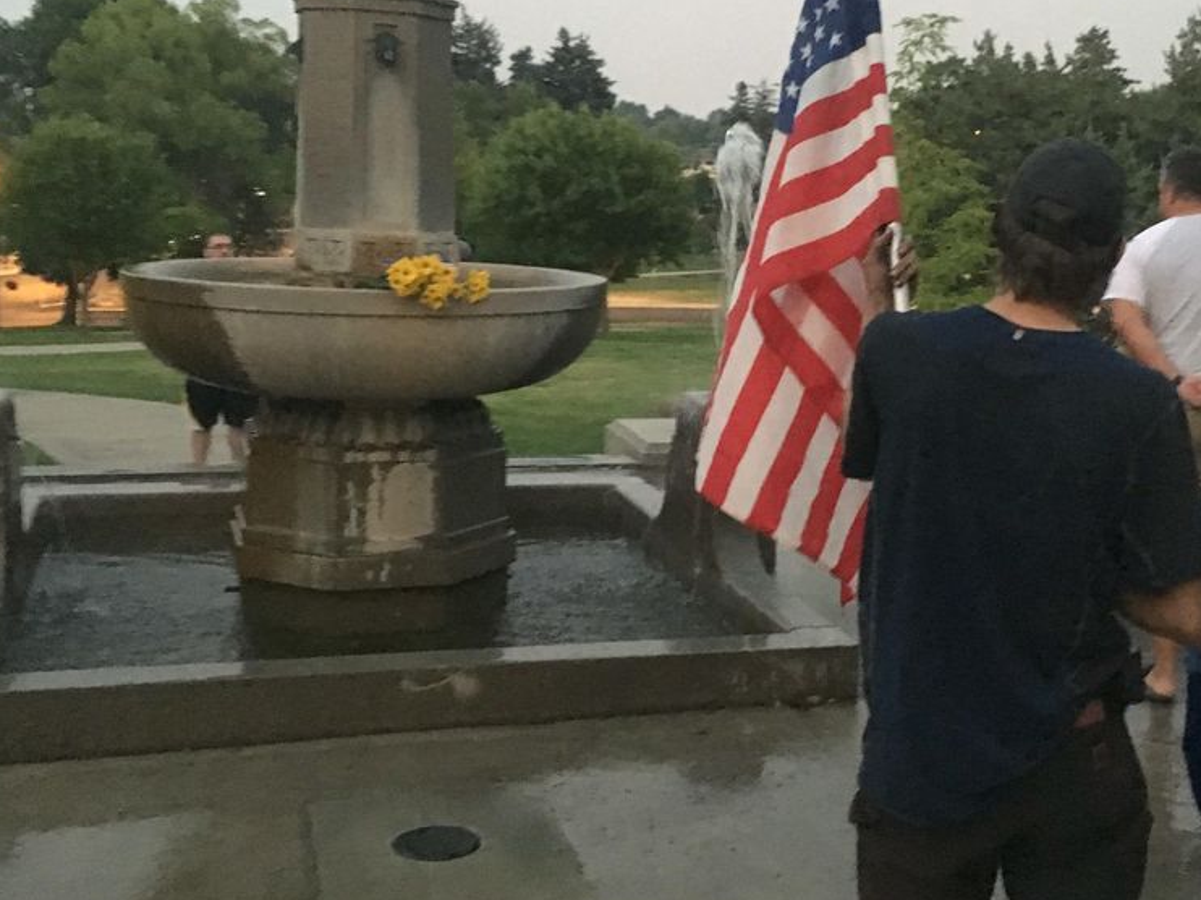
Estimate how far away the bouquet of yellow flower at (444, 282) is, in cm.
554.7
